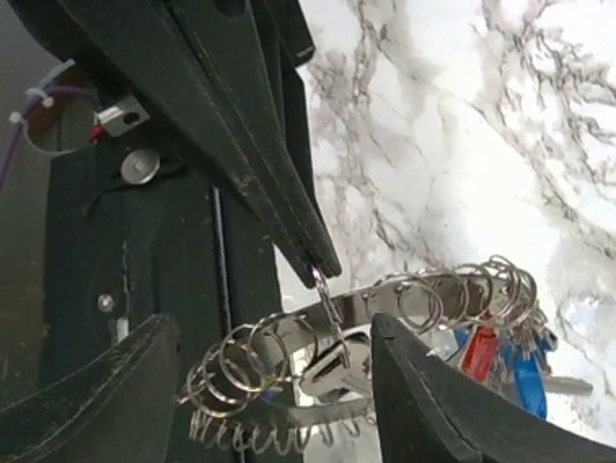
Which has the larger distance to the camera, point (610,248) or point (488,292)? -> point (610,248)
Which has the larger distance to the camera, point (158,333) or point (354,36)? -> point (354,36)
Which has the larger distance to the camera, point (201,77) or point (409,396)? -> point (201,77)
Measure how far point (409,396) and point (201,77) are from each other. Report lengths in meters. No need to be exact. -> 0.11
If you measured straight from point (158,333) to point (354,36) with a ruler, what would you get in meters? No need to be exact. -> 0.38
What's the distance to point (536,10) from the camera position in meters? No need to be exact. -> 0.43
